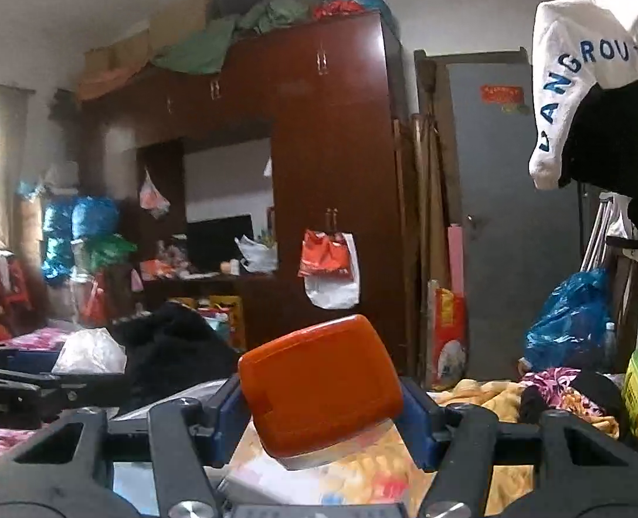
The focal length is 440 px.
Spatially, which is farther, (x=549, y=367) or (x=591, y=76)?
(x=549, y=367)

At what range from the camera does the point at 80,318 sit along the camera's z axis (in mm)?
2856

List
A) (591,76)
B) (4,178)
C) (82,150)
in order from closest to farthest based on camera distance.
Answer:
(591,76), (4,178), (82,150)

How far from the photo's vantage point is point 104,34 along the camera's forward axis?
343.8 centimetres

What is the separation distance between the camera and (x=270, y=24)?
2.591m

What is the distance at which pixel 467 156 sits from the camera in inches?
99.54

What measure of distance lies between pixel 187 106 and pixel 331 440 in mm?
3152

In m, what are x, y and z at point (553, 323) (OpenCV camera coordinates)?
(0.831, 0.219, 1.381)

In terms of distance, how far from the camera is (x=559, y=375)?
3.679ft

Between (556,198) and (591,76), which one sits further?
(556,198)

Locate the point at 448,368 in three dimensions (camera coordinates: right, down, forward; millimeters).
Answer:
(786, 659, 2512)

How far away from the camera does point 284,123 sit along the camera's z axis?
2.629m

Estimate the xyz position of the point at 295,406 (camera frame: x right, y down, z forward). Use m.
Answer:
(-0.007, 0.043, 0.123)

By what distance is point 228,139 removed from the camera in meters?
3.125

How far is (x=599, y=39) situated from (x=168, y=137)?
9.133 ft

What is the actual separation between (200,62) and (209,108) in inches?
14.04

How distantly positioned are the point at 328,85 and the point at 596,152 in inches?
71.13

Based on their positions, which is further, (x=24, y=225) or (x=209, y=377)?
(x=24, y=225)

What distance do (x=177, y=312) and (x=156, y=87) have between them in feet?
7.334

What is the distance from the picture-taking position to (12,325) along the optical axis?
2.540 m

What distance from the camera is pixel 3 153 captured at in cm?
294.0

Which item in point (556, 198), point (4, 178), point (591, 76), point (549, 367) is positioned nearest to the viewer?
point (591, 76)

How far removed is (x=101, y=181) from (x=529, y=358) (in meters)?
3.336
